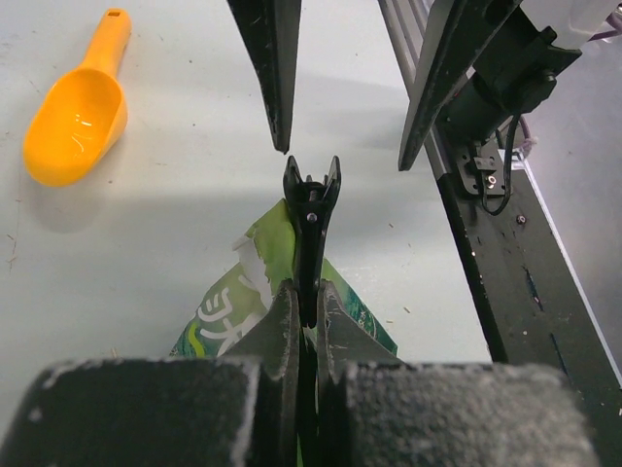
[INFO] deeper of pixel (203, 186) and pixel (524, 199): pixel (524, 199)
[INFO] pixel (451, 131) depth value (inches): 17.9
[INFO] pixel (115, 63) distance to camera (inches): 14.0
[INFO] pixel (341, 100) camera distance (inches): 17.4
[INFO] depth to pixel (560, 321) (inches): 15.2
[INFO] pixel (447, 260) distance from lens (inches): 15.3
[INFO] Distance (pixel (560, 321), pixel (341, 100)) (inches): 13.2
